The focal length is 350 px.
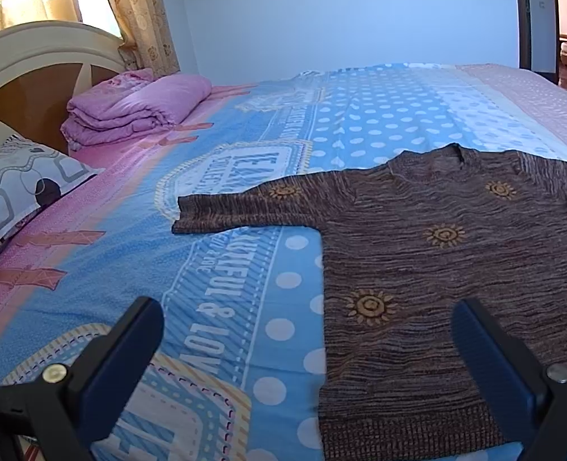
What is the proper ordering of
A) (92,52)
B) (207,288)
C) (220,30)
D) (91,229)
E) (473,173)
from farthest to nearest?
(220,30), (92,52), (91,229), (473,173), (207,288)

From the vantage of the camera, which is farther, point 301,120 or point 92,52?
point 92,52

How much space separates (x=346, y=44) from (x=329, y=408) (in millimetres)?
2334

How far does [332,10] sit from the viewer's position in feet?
6.416

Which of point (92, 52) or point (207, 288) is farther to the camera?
point (92, 52)

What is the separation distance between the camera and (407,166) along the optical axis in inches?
22.54

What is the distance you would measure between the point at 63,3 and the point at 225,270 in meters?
1.381

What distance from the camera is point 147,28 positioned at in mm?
1462

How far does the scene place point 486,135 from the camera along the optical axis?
24.41 inches

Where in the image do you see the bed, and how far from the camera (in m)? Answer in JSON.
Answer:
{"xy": [258, 296], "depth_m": 0.387}

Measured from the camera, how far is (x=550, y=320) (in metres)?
0.260

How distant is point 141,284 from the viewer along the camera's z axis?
1.400 feet

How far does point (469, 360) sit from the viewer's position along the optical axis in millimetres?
89

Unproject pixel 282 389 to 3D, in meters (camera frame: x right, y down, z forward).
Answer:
(-0.002, 0.144, 0.289)

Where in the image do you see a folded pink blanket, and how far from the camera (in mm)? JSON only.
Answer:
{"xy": [134, 110], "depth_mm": 1029}

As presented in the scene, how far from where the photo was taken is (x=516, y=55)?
1.854 meters

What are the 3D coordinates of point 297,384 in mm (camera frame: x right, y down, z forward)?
(11, 139, 290)

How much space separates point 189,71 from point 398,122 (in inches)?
73.70

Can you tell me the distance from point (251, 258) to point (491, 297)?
0.291 metres
